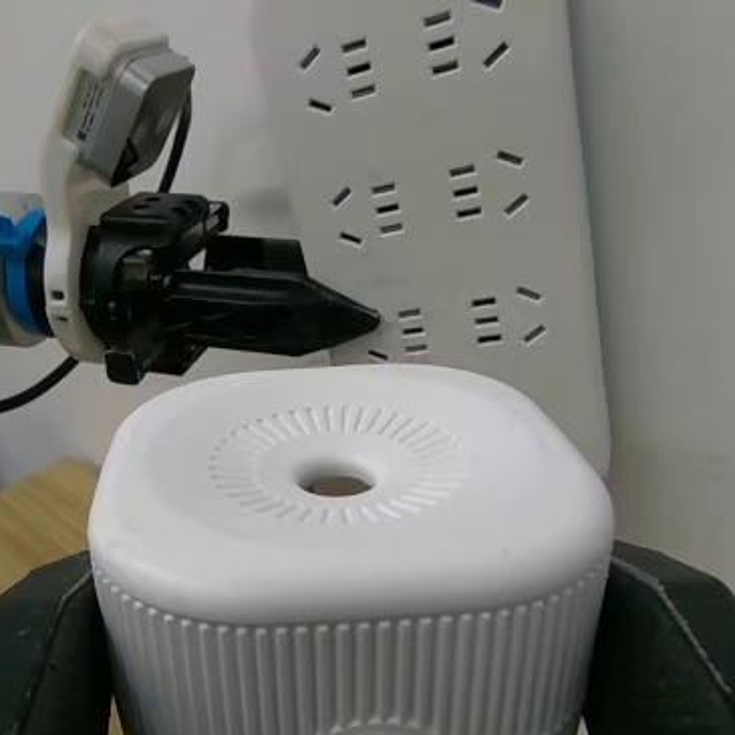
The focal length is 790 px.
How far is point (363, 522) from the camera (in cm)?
7.6
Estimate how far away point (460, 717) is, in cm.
7.3
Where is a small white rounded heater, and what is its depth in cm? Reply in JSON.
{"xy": [349, 562], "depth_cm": 6.9}
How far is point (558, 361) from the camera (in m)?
0.268
